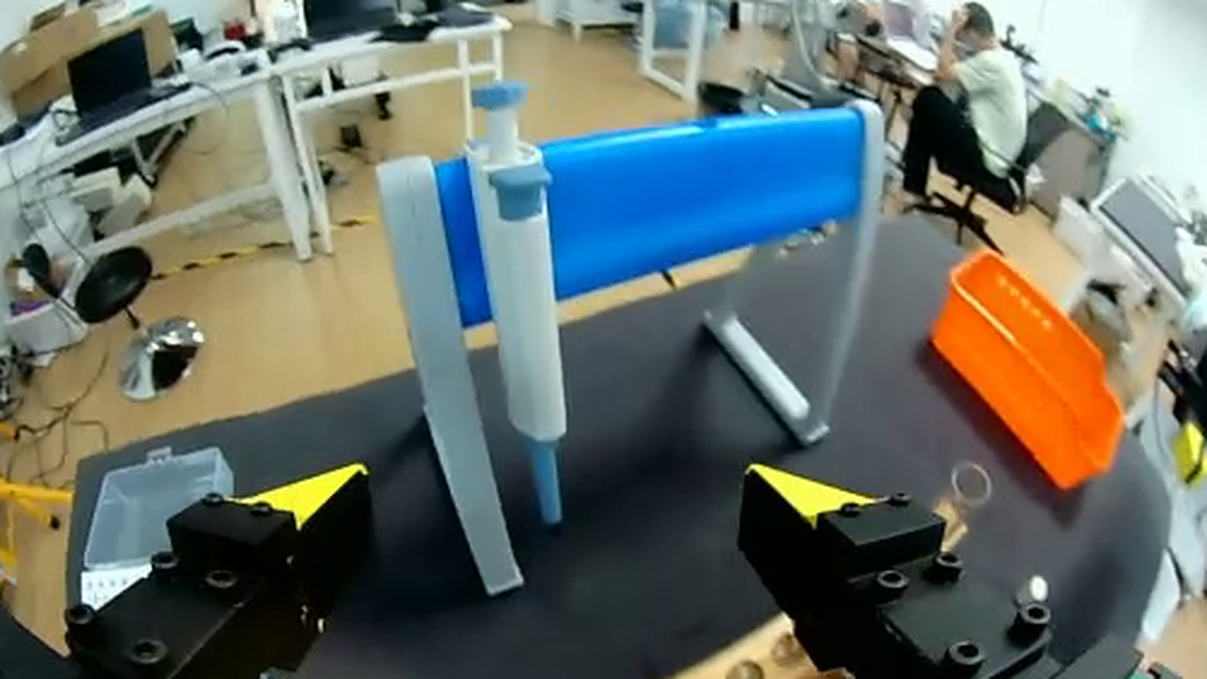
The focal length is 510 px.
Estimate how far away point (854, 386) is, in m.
0.439
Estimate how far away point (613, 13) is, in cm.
410.8
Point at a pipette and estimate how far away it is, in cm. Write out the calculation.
Location: (521, 297)
Edge pixels: (490, 305), (555, 300)
Apparent size = sqrt((555 - 490)^2 + (305 - 300)^2) = 65 px
Actual size ≈ 2.4 cm
Depth = focal length * actual size / apparent size = 510 * 2.4 / 65 = 18.8 cm
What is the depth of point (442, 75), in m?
1.587
